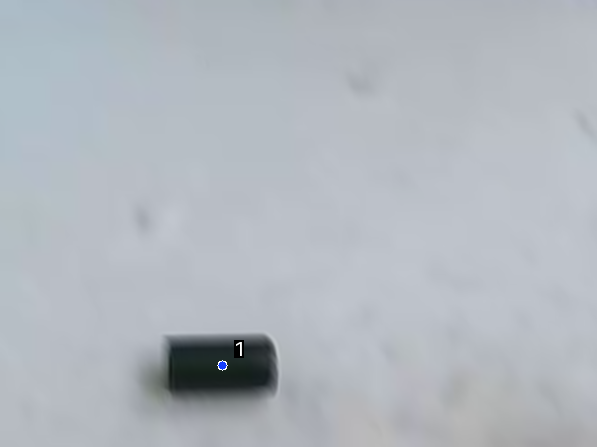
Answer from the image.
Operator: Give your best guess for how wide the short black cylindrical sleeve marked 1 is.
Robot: 0.7 inches or so.
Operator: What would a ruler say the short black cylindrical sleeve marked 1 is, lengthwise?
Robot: I'd guess 1.4 inches.
